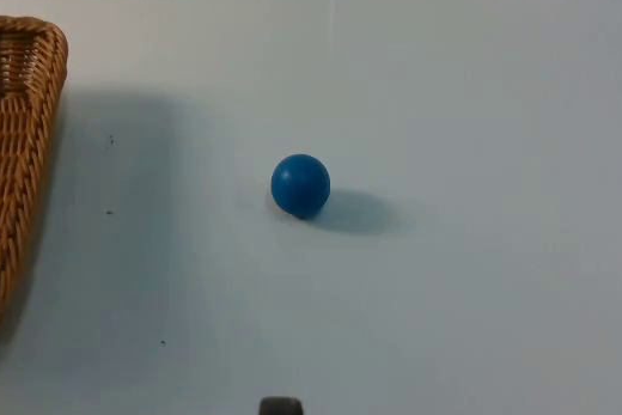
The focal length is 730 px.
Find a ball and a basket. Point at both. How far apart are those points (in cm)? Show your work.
Ball: at (300, 184), depth ≈ 50.3 cm
Basket: at (37, 126), depth ≈ 52.5 cm
Offset in the image plane ≈ 19.2 cm
Depth offset = 52.5 - 50.3 = 2.2 cm
Distance = sqrt(offset in the image plane^2 + depth offset^2) = sqrt(19.2^2 + 2.2^2) = 19.3 cm
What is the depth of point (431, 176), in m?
0.57
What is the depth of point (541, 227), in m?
0.53
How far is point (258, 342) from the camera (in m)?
0.46
